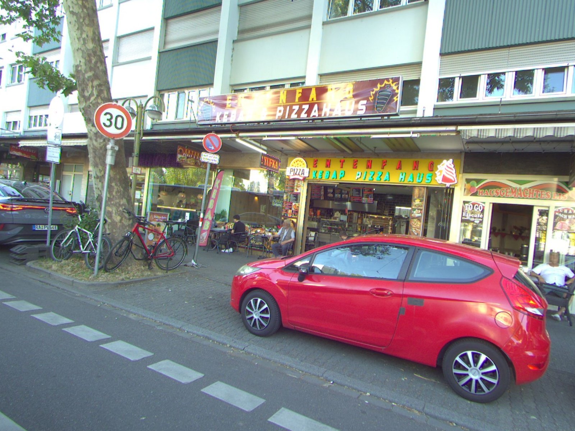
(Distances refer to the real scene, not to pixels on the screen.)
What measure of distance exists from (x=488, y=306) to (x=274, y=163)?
26.4ft

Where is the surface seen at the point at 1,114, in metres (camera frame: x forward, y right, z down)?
(22.11, -17.35, -5.91)

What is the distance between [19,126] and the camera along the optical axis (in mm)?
20024

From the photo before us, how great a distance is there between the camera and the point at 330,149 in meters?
10.3

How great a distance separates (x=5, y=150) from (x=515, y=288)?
26.0 metres

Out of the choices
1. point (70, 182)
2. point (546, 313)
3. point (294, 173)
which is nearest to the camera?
point (546, 313)

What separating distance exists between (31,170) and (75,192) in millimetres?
4819

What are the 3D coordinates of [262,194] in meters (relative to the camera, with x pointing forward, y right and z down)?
(12.19, -0.84, -0.69)

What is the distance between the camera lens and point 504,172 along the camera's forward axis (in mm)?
8239

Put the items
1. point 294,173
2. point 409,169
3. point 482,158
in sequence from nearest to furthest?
1. point 482,158
2. point 409,169
3. point 294,173

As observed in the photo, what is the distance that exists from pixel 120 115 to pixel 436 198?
10.3 m

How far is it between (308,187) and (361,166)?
1.82 metres

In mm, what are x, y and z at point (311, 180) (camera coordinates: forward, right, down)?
(10904, 742, -1050)

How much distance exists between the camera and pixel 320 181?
35.2ft

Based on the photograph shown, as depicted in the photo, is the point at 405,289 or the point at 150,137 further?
the point at 150,137

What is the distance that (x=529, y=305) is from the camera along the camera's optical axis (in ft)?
10.9

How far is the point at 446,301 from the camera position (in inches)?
138

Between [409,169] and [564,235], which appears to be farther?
[409,169]

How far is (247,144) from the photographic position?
10669 millimetres

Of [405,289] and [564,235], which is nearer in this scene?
[405,289]

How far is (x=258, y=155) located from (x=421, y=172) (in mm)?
5332

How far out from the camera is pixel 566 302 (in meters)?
6.42

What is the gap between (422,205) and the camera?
928 centimetres
